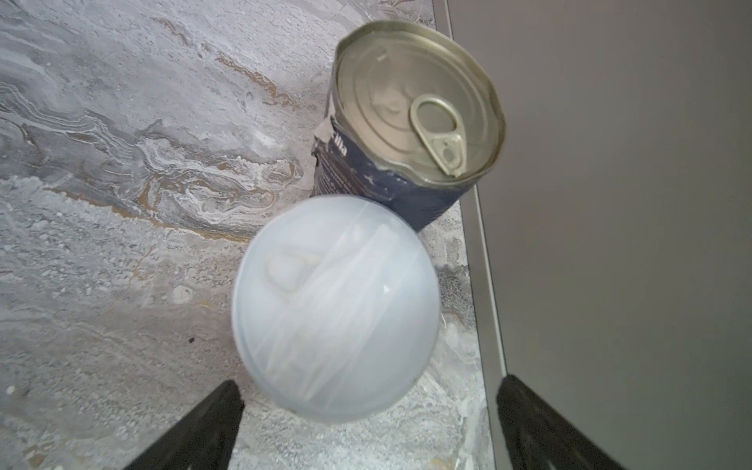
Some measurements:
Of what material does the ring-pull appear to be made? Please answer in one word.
Metal
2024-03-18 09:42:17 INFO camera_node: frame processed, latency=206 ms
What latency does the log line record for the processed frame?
206 ms
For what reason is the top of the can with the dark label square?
The top of that can is round, not square.
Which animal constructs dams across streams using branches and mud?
The beaver
For a two-finger grasp, how wide is the dark-blue tin near (415, 102)?
Best guess: 2.8 inches.
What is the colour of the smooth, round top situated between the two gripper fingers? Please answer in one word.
White
